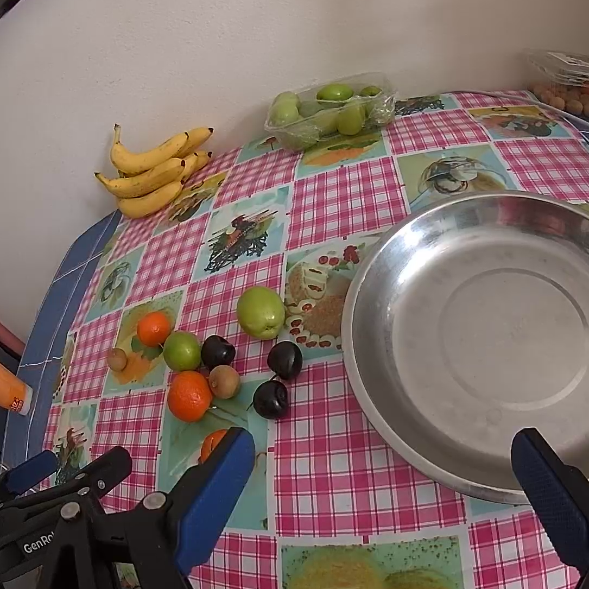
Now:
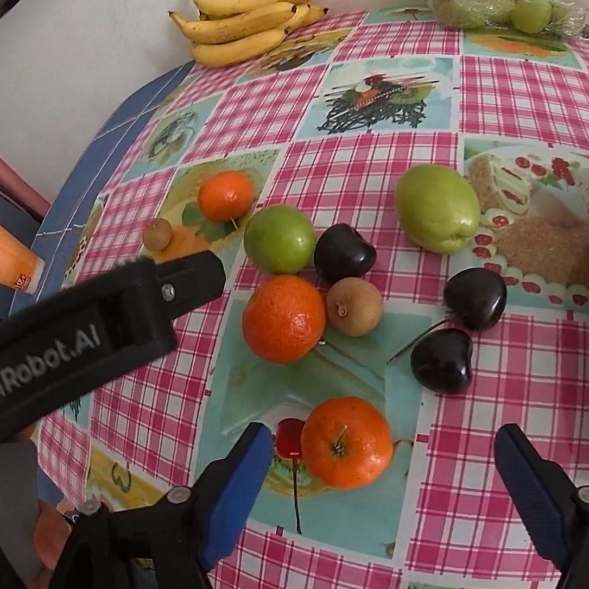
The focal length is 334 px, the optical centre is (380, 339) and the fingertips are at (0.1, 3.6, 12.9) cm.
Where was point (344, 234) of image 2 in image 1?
[214, 341]
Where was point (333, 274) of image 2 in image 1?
[212, 366]
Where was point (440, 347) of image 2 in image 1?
[262, 393]
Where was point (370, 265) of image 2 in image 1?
[232, 356]
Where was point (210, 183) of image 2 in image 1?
[143, 321]
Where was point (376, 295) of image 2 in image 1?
[233, 372]
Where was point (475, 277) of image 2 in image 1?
[278, 348]
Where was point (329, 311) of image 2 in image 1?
[210, 386]
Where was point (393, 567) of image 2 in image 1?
[270, 535]
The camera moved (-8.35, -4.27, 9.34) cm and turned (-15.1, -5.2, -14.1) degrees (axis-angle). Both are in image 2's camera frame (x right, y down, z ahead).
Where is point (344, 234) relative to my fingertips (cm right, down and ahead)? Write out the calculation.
Same point in image 1: (214, 341)
Lens distortion: too large to triangulate
Estimated depth ≈ 14.9 cm
Right of the camera ≈ -1.7 cm
Down from the camera ≈ -4.9 cm
Offset = (right, down, depth) - fingertips = (-1.7, -4.9, 14.9) - (0.1, 3.6, 12.9) = (-1.8, -8.5, 2.0) cm
Between the fingers? no
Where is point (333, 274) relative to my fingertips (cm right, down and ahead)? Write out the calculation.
Same point in image 1: (212, 366)
Lens distortion: too large to triangulate
Estimated depth ≈ 15.2 cm
Right of the camera = (x - centre x) · depth / focal length = (333 - 380) · 15.2 / 334 = -2.1 cm
Down from the camera = (y - centre y) · depth / focal length = (274 - 339) · 15.2 / 334 = -3.0 cm
Offset = (right, down, depth) - fingertips = (-2.1, -3.0, 15.2) - (0.1, 3.6, 12.9) = (-2.2, -6.6, 2.3) cm
Between the fingers? no
